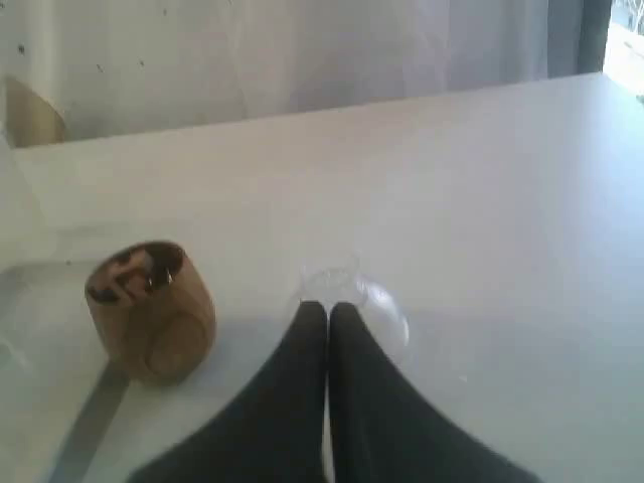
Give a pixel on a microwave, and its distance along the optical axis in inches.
I can't see the microwave here.
distance from camera to the wooden cup? Measure in inches.
About 11.7 inches
